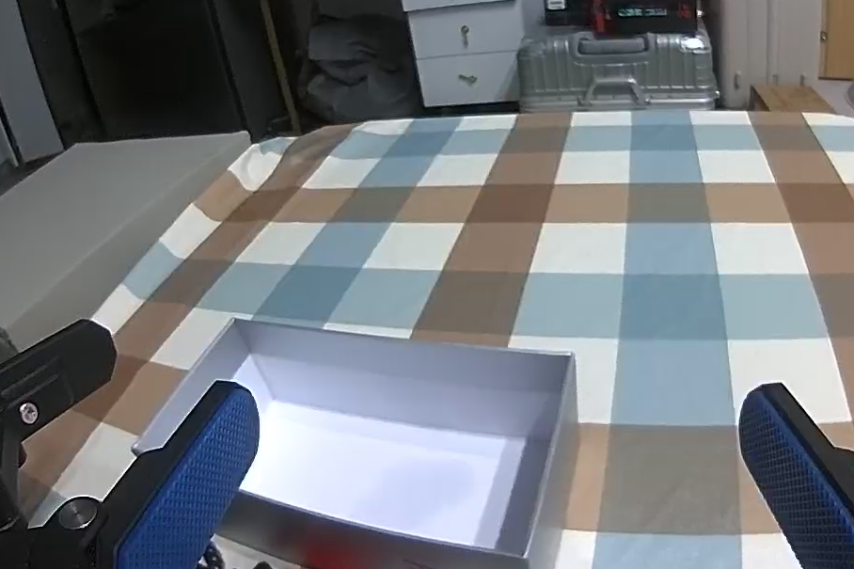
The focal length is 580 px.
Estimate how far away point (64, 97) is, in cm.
206.9
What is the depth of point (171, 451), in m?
0.078
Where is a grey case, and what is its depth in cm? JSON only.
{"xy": [568, 68], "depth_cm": 132.0}
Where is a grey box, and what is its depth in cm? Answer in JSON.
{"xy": [411, 467], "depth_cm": 26.3}
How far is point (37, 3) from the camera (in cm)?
181.9
